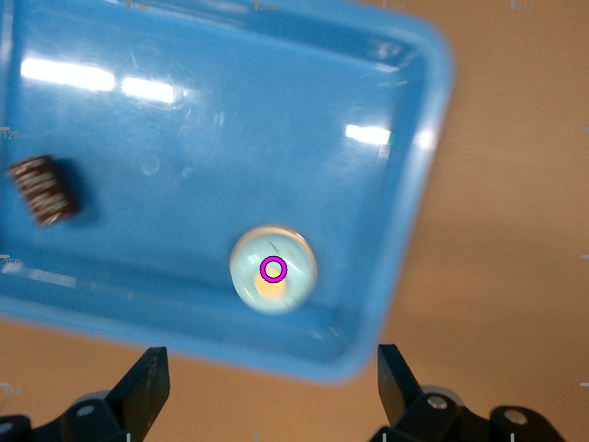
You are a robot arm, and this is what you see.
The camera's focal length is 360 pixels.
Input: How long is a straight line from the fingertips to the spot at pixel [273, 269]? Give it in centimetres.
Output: Roughly 8.2cm.
